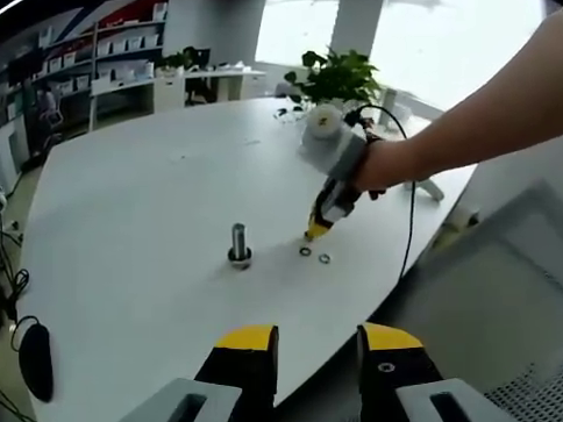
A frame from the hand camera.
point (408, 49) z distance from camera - 7 ft
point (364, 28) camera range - 7 ft
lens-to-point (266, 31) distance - 12 ft
